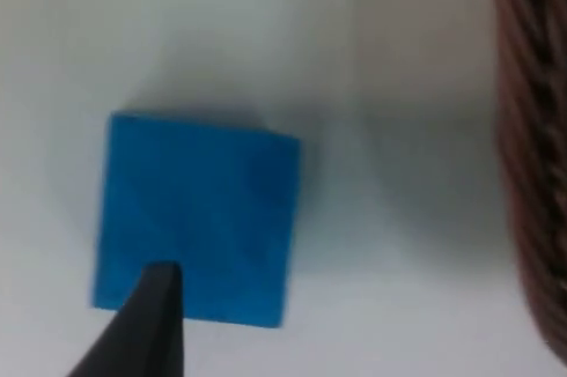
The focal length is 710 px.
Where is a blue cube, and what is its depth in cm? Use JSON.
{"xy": [197, 219], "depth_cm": 18.0}
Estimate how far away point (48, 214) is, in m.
0.225
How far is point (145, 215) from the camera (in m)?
0.179
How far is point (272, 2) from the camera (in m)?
0.229
